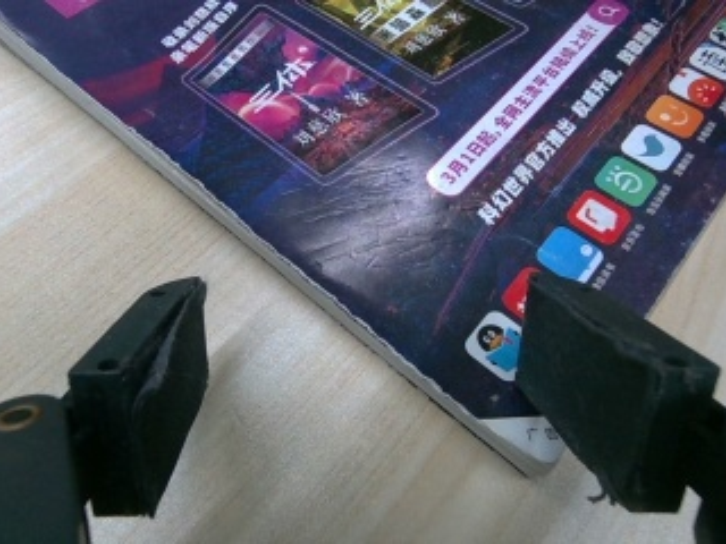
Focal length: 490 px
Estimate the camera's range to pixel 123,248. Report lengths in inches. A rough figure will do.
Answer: About 5 inches
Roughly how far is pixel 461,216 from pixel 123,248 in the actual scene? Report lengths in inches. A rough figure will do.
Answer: About 3 inches
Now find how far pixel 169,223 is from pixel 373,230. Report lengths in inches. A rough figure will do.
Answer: About 2 inches
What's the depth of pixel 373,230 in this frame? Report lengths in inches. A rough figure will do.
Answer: About 5 inches
